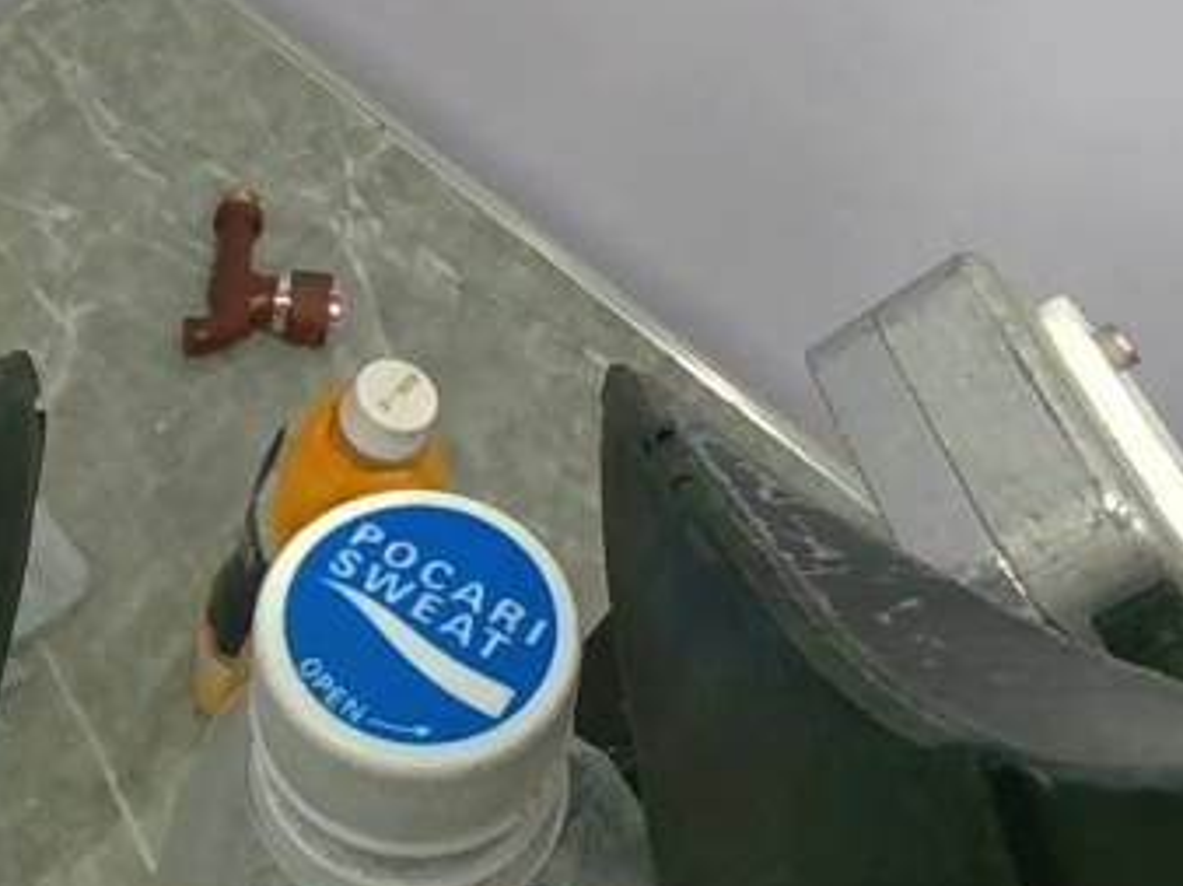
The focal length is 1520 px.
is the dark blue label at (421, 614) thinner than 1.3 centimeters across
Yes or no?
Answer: no
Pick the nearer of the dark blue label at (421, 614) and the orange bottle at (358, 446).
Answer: dark blue label
